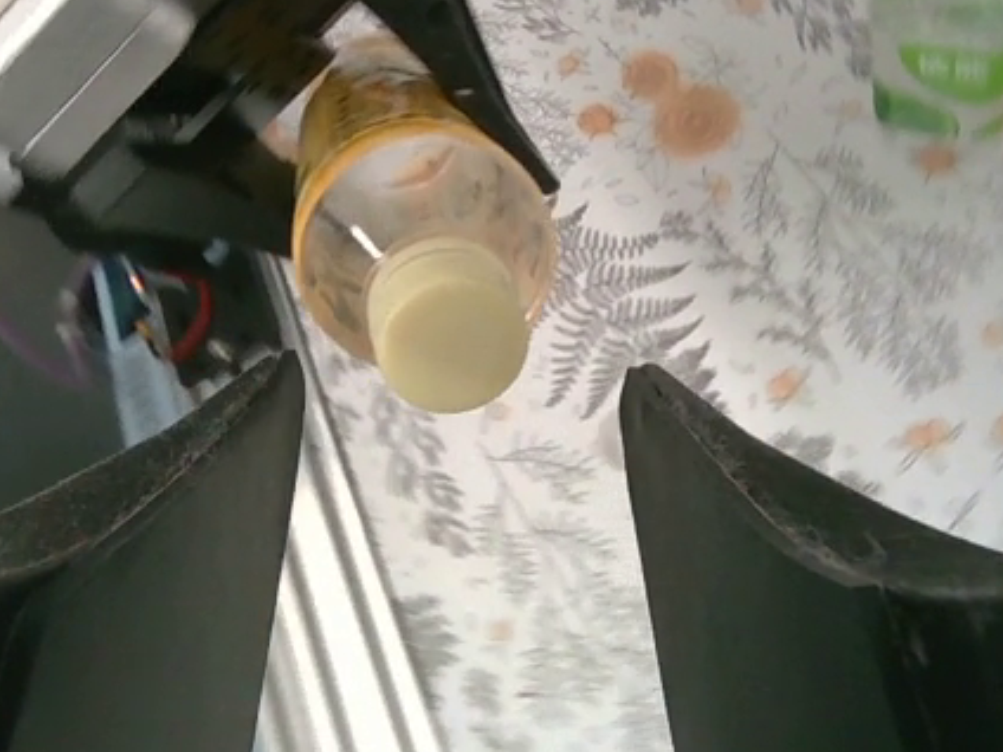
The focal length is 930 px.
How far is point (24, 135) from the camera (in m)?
0.187
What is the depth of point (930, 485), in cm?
39.3
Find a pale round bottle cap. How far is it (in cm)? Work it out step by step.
Position in the image: (448, 325)
Edge pixels: (418, 244), (473, 408)
Apparent span = √((473 - 418)² + (408 - 244)²) = 173 px
Physical span ≈ 3.4 cm
Distance = focal length · physical span / apparent span = 930 · 3.4 / 173 = 18.3 cm
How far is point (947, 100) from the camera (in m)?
0.393
